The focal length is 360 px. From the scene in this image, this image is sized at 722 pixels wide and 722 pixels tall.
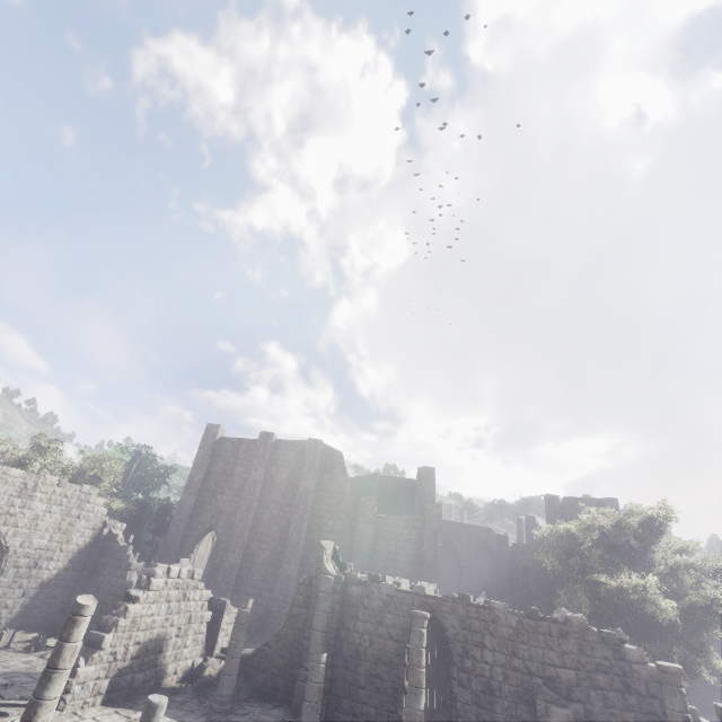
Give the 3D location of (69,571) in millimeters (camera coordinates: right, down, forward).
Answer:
(-15853, 11438, 19625)

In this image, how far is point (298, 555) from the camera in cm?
2628

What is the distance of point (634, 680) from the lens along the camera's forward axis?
38.4ft

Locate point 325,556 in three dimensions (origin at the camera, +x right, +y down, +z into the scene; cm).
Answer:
(-161, 888, 1638)

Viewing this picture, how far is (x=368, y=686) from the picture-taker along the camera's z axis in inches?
542

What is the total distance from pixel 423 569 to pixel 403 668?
1238 centimetres

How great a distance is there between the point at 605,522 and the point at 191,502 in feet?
94.6

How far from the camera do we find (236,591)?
25.6 metres

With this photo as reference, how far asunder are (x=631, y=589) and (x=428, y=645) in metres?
10.2

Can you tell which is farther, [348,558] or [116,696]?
[348,558]

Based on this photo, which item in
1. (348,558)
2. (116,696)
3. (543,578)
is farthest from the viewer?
(543,578)

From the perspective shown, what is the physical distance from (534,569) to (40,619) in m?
35.8

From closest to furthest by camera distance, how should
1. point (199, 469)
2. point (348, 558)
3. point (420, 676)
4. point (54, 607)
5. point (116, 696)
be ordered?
1. point (420, 676)
2. point (116, 696)
3. point (54, 607)
4. point (348, 558)
5. point (199, 469)

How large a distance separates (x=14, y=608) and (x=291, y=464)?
17.0 meters

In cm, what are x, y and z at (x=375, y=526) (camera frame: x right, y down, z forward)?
(107, 1253, 2738)

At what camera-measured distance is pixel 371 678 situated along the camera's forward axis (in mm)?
13867

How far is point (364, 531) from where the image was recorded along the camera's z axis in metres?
26.9

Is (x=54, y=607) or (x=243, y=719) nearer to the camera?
(x=243, y=719)

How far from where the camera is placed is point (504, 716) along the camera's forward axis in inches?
480

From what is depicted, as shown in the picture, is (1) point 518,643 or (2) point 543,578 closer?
(1) point 518,643

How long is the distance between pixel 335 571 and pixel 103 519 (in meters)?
14.9

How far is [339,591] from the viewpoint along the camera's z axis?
15.5m

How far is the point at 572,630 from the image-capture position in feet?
42.0
